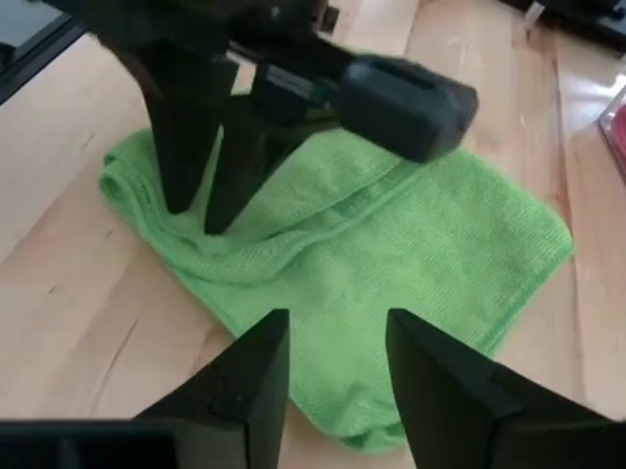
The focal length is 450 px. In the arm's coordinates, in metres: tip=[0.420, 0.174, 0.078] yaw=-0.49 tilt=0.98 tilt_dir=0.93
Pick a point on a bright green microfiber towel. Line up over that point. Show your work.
Bright green microfiber towel: pixel (368, 233)
Spot straight below the gripper: (276, 417)
Error right in the picture ≈ 0.045 m
Error up in the picture ≈ 0.096 m
Picture right, in the arm's axes = (cos(yaw), sin(yaw)) = (cos(-0.49), sin(-0.49)) = (0.882, -0.471)
Picture up, in the arm's axes = (-sin(yaw), cos(yaw)) = (0.471, 0.882)
Move = error right × picture right + error up × picture up = 0.045 × (0.882, -0.471) + 0.096 × (0.471, 0.882) = (0.085, 0.063) m
New position = tip + move = (0.420, 0.174) + (0.085, 0.063) = (0.505, 0.237) m
Distance to move = √(0.085² + 0.063²) = 0.106 m
Lined up to begin with (within 0.02 m)? 0.106 ≥ 0.02, so no
